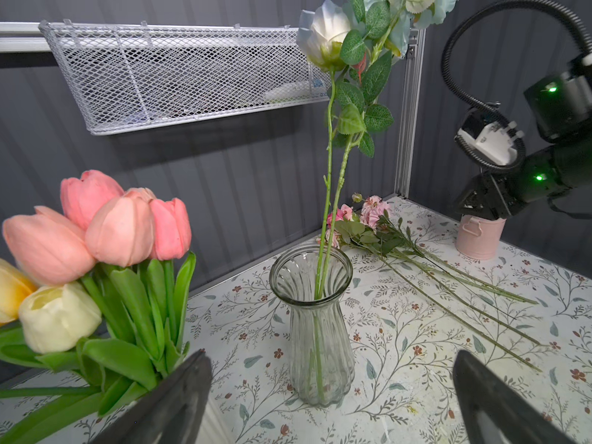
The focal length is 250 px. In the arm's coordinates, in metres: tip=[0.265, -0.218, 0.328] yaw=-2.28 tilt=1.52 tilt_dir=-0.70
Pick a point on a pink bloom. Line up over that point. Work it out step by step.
Pink bloom: pixel (86, 193)
Going straight down, the gripper lands: below the picture
Offset right in the picture ≈ -0.155 m
Offset up in the picture ≈ 0.090 m
Picture right, in the arm's axes = (cos(yaw), sin(yaw)) = (cos(-2.28), sin(-2.28)) = (-0.651, -0.759)
Picture up, in the arm's axes = (-sin(yaw), cos(yaw)) = (0.759, -0.651)
Move = offset right · picture right + offset up · picture up = -0.155 · (-0.651, -0.759) + 0.090 · (0.759, -0.651) = (0.169, 0.059) m
Goal = tip + move = (0.265, -0.218) + (0.169, 0.059) = (0.434, -0.159) m
Distance to move = √(0.169² + 0.059²) = 0.179 m
Lined up already (within 0.02 m)? 0.179 ≥ 0.02, so no
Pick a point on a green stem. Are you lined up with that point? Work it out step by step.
Green stem: pixel (66, 392)
Going straight down, the gripper lands: below the picture
Offset right in the picture ≈ -0.189 m
Offset up in the picture ≈ 0.036 m
Picture right, in the arm's axes = (cos(yaw), sin(yaw)) = (cos(-2.28), sin(-2.28)) = (-0.651, -0.759)
Picture up, in the arm's axes = (-sin(yaw), cos(yaw)) = (0.759, -0.651)
Move = offset right · picture right + offset up · picture up = -0.189 · (-0.651, -0.759) + 0.036 · (0.759, -0.651) = (0.150, 0.120) m
Goal = tip + move = (0.265, -0.218) + (0.150, 0.120) = (0.415, -0.098) m
Distance to move = √(0.150² + 0.120²) = 0.192 m
Lined up (within 0.02 m)? 0.192 ≥ 0.02, so no
